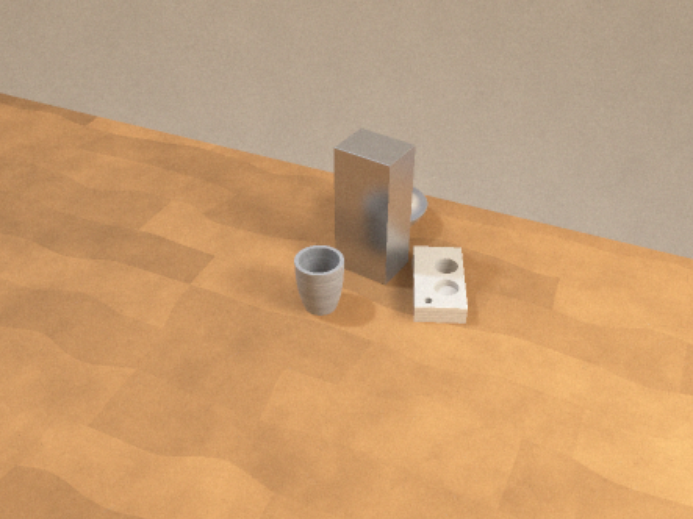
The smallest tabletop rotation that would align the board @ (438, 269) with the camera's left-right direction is 87 deg.
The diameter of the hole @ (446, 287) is 1.0 inches.
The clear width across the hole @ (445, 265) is 1.0 inches.
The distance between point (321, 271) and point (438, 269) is 4.9 inches.
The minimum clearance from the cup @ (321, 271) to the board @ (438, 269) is 2.7 inches.
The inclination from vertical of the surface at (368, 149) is 89 deg.
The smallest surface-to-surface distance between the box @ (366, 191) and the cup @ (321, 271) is 1.4 inches.
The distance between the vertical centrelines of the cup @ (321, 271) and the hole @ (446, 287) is 4.8 inches.
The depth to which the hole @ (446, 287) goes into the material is 0.3 inches.
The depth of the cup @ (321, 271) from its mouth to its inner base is 2.0 inches.
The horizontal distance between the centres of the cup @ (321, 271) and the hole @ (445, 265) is 5.1 inches.
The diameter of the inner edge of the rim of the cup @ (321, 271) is 1.5 inches.
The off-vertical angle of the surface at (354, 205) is 0 deg.
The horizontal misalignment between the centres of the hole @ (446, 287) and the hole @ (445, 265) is 1.3 inches.
